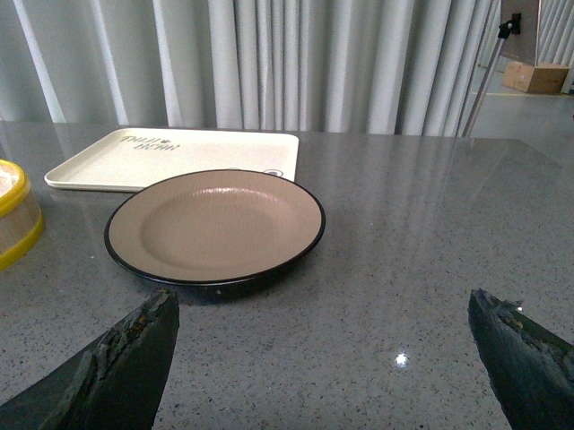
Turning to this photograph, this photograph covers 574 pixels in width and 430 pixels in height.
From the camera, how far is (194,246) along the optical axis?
0.366m

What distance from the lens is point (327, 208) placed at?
484 mm

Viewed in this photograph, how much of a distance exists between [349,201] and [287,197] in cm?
12.1

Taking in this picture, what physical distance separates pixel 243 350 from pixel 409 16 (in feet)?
2.198

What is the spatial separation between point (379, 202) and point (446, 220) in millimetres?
91

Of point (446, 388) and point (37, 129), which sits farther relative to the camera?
point (37, 129)

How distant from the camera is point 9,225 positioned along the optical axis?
1.186ft

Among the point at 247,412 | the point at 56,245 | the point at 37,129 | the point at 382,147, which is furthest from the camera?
the point at 37,129

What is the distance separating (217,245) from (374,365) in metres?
0.189

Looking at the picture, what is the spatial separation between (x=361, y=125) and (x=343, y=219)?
1.359ft

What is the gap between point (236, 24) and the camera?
677 mm

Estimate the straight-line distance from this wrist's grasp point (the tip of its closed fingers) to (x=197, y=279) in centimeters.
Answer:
20.5

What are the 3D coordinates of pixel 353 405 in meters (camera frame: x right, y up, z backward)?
(0.045, -0.127, -0.242)

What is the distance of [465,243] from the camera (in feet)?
1.376

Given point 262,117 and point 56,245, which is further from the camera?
point 262,117

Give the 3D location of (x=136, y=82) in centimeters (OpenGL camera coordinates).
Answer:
(-32.4, 29.4, -76.3)

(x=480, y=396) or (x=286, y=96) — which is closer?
(x=480, y=396)

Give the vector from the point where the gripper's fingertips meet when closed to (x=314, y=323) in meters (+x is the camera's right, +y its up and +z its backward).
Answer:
(0.015, -0.067, -0.204)

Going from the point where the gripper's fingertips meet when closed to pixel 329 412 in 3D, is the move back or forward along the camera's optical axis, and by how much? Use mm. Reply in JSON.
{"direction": "forward", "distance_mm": 137}

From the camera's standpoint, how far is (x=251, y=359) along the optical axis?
272mm

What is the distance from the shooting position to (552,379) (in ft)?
0.234

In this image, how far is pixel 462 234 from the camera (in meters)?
0.437

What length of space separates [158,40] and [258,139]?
274 mm

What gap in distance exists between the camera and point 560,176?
60.3 cm

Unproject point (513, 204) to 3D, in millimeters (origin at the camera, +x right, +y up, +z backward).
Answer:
(324, 21, -508)

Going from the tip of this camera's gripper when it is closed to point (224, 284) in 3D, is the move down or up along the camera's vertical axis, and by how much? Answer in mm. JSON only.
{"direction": "down", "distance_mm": 29}

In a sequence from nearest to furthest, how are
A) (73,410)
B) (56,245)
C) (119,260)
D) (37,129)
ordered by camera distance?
(73,410)
(119,260)
(56,245)
(37,129)
